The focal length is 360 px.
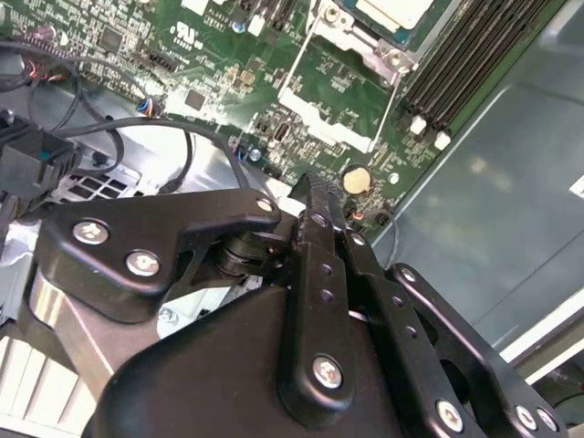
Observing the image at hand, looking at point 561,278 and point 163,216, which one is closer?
point 163,216

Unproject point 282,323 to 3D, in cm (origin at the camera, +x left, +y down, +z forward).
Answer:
(0.2, 2.2, 7.6)

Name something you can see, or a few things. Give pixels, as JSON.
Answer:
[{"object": "cpu cover", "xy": [321, 128]}]

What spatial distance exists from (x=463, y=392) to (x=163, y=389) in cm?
8.0

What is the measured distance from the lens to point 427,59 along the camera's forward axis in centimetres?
22.3

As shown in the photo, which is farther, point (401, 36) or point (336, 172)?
point (336, 172)

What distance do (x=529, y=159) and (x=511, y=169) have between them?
1.0cm

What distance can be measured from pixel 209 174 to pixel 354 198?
0.111 metres

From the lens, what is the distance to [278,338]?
7.2 cm

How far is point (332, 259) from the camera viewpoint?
0.099m

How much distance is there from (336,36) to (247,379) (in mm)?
202

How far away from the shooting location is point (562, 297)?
0.128m

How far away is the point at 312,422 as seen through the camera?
58mm

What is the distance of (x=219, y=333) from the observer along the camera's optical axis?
67 mm

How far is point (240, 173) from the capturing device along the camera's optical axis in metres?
0.220

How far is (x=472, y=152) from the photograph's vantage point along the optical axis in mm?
227

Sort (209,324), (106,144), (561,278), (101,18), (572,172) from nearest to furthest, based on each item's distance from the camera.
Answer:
(209,324) < (561,278) < (572,172) < (101,18) < (106,144)

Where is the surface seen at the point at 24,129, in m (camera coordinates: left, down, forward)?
(0.141, -0.047, 0.189)
